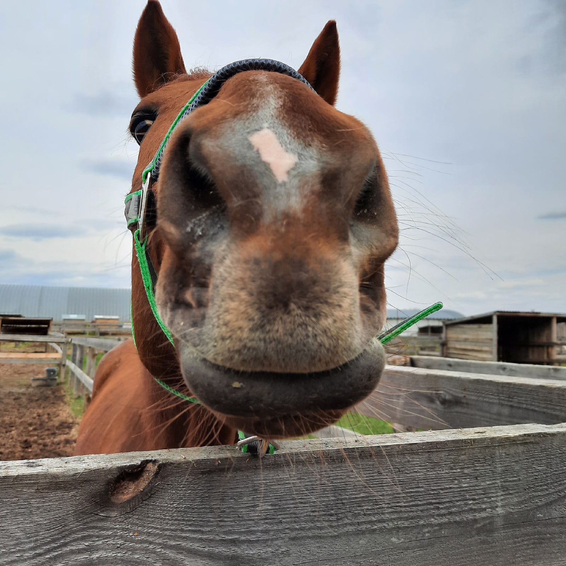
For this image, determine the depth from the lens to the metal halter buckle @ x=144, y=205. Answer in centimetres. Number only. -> 53.4
